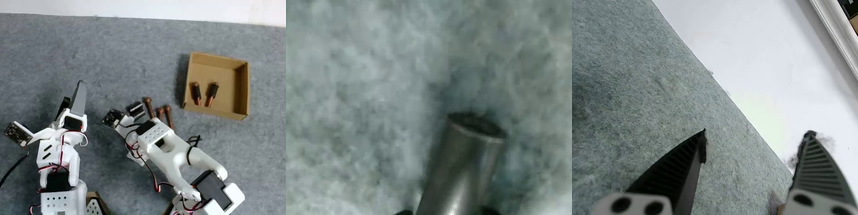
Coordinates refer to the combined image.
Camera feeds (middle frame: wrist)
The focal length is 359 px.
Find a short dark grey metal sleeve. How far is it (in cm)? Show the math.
Location: (460, 177)
Edges: (428, 166), (487, 186)
Size in the image = sqrt((487 - 428)^2 + (186 - 166)^2) = 62 px
Physical size ≈ 1.8 cm
Distance = focal length * physical size / size in the image = 359 * 1.8 / 62 = 10.4 cm
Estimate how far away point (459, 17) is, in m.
0.09
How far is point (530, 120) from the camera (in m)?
0.10
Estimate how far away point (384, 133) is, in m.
0.10
